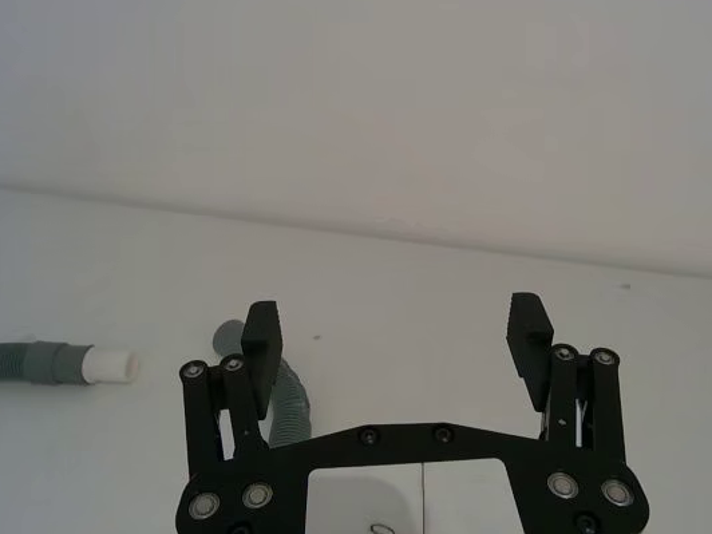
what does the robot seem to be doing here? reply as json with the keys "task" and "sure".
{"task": "possibly reaching toward the grey hoses with an open gripper", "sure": false}
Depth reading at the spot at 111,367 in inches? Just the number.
13.6
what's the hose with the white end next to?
it's to the left of another grey ribbed hose, which is partly behind the gripper's left finger.
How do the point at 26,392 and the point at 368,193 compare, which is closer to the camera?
point at 26,392
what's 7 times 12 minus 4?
it's 80
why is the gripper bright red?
it isn't red, the gripper is black.
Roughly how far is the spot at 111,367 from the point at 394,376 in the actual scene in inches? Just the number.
7.4
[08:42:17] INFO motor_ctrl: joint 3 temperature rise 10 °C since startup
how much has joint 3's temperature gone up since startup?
10 °C
